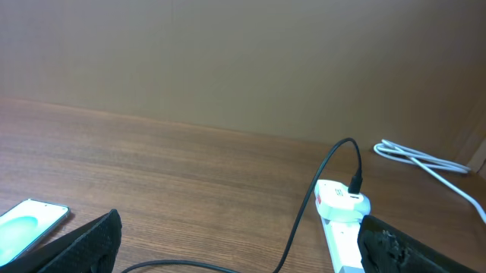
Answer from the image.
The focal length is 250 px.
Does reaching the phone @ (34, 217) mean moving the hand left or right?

Left.

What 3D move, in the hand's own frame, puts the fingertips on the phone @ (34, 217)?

Left 10.0 in, then down 5.7 in, then forward 6.2 in.

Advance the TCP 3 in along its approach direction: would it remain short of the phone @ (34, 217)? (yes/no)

Yes.

